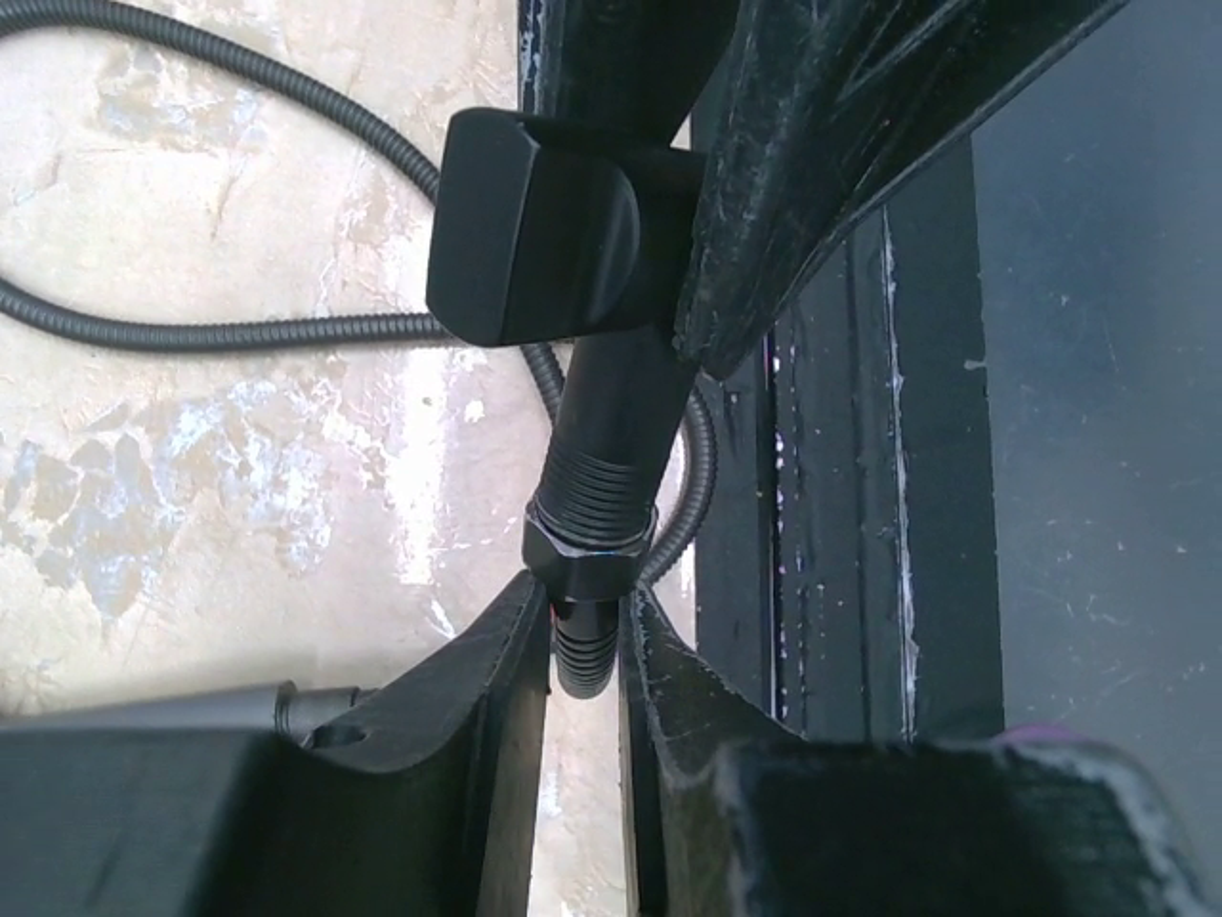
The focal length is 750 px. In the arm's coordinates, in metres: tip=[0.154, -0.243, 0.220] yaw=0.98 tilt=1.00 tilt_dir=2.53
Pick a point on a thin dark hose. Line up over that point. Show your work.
Thin dark hose: pixel (163, 339)
Spot straight below the gripper: (582, 587)
Error right in the picture ≈ -0.192 m
Error up in the picture ≈ 0.110 m
Picture right, in the arm's axes = (cos(yaw), sin(yaw)) = (cos(0.98), sin(0.98)) = (0.557, 0.830)
Picture up, in the arm's axes = (-sin(yaw), cos(yaw)) = (-0.830, 0.557)
Move = error right * picture right + error up * picture up = -0.192 * (0.557, 0.830) + 0.110 * (-0.830, 0.557) = (-0.198, -0.098) m
Target = tip + move = (0.154, -0.243) + (-0.198, -0.098) = (-0.044, -0.341) m
Length of the move = sqrt((-0.198)^2 + (-0.098)^2) = 0.221 m
Lined up to begin with (within 0.02 m)? 0.221 >= 0.02, so no
